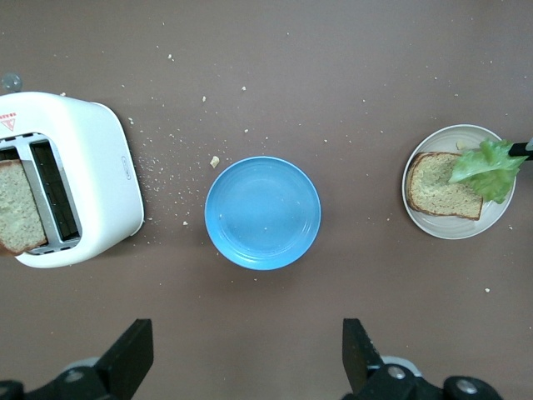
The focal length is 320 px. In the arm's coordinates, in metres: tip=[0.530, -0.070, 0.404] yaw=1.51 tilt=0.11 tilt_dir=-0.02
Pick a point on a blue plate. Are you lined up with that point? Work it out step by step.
Blue plate: pixel (263, 203)
Going straight down, the gripper lands at: (262, 193)
Offset right in the image: about 0.002 m
Offset up in the image: about -0.018 m
Image right, in the arm's axes = (cos(yaw), sin(yaw)) = (cos(1.51), sin(1.51)) = (0.061, 0.998)
Image up, in the arm's axes = (-sin(yaw), cos(yaw)) = (-0.998, 0.061)
Move = offset right * image right + offset up * image up = 0.002 * (0.061, 0.998) + (-0.018) * (-0.998, 0.061) = (0.018, 0.001) m
New position = tip + move = (0.530, -0.070) + (0.018, 0.001) = (0.548, -0.069) m
Length of the move = sqrt(0.018^2 + 0.001^2) = 0.018 m
Lined up (within 0.02 m)? 0.018 < 0.02, so yes
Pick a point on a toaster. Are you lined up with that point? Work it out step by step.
Toaster: pixel (69, 143)
Going straight down, the gripper lands at: (262, 193)
Offset right in the image: about -0.232 m
Offset up in the image: about 0.093 m
Image right, in the arm's axes = (cos(yaw), sin(yaw)) = (cos(1.51), sin(1.51)) = (0.061, 0.998)
Image up, in the arm's axes = (-sin(yaw), cos(yaw)) = (-0.998, 0.061)
Move = offset right * image right + offset up * image up = -0.232 * (0.061, 0.998) + 0.093 * (-0.998, 0.061) = (-0.107, -0.226) m
New position = tip + move = (0.530, -0.070) + (-0.107, -0.226) = (0.423, -0.296) m
Length of the move = sqrt((-0.107)^2 + (-0.226)^2) = 0.250 m
Lined up (within 0.02 m)? 0.250 >= 0.02, so no
